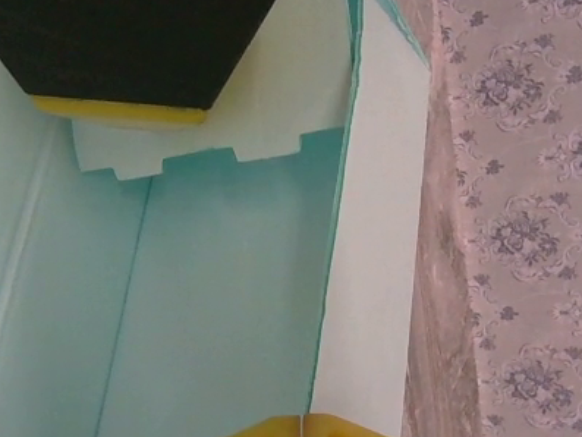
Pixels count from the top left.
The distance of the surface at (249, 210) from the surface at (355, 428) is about 7.8 centimetres.
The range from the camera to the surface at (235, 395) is 14.3 centimetres.
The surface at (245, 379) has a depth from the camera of 14.3 centimetres.
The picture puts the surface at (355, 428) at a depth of 8.4 centimetres.
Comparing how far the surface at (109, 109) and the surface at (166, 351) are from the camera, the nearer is the surface at (109, 109).
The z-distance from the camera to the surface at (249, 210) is 15.2 centimetres.
